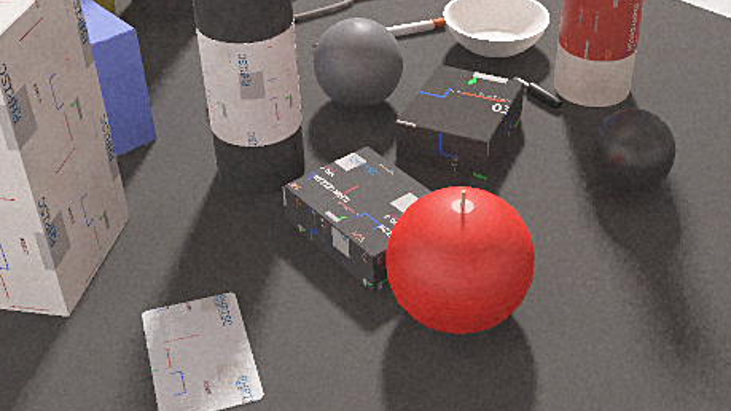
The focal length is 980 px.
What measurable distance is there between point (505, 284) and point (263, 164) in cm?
20.7

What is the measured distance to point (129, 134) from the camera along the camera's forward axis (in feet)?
2.305

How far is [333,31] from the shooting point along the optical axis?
0.715 m

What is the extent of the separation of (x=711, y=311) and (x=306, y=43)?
414mm

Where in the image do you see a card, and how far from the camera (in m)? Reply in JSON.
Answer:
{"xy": [199, 357], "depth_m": 0.551}

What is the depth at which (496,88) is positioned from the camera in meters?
0.708

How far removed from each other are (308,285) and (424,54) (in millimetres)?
288

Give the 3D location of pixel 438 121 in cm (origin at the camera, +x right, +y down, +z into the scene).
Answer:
(5.1, -5.8, 67.5)

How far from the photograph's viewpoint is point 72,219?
57.2cm

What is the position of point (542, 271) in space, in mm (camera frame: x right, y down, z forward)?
(109, 41, 599)

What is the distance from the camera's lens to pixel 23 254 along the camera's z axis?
554 millimetres

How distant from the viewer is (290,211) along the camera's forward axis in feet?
2.078

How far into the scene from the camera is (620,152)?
0.624 metres

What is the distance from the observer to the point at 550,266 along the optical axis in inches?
23.70

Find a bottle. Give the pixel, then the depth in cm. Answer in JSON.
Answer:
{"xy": [244, 24], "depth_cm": 58.7}

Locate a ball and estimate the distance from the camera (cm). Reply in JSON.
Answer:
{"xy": [633, 150], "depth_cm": 62.1}

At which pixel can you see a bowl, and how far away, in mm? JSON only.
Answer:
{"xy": [496, 23], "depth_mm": 836}
